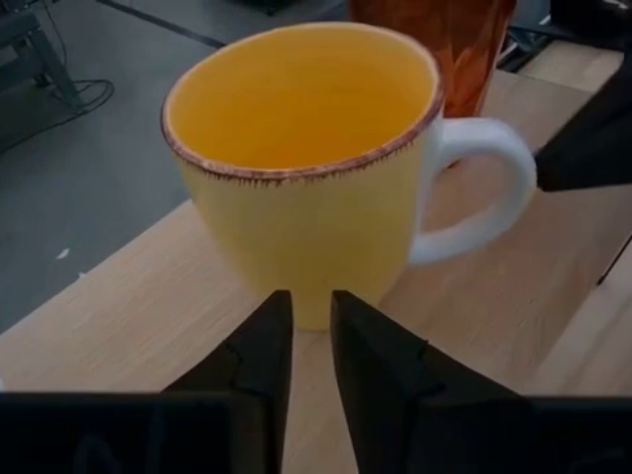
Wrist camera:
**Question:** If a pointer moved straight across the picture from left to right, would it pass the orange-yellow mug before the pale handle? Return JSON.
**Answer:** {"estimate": "yes"}

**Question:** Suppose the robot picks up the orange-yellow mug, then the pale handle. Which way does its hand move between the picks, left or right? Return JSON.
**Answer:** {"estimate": "right"}

